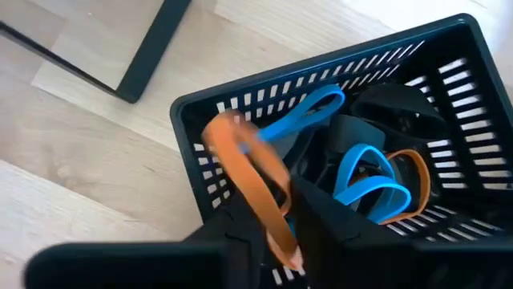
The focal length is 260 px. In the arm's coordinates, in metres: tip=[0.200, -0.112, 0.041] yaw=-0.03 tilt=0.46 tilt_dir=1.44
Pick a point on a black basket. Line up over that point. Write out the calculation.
Black basket: pixel (241, 99)
Spot straight below the gripper: (280, 187)
Gap right in the picture ≈ -0.016 m
Gap up in the picture ≈ 0.042 m
Picture right, in the arm's axes = (cos(yaw), sin(yaw)) = (cos(-0.03), sin(-0.03)) = (1.000, -0.030)
Picture up, in the arm's axes = (-sin(yaw), cos(yaw)) = (0.030, 1.000)
Move = gap right * picture right + gap up * picture up = -0.016 * (1.000, -0.030) + 0.042 * (0.030, 1.000) = (-0.015, 0.042) m
Target = tip + move = (0.200, -0.112) + (-0.015, 0.042) = (0.185, -0.070) m
Length of the move = sqrt((-0.015)^2 + 0.042^2) = 0.045 m
Lined up to begin with (within 0.02 m)? 0.045 >= 0.02, so no
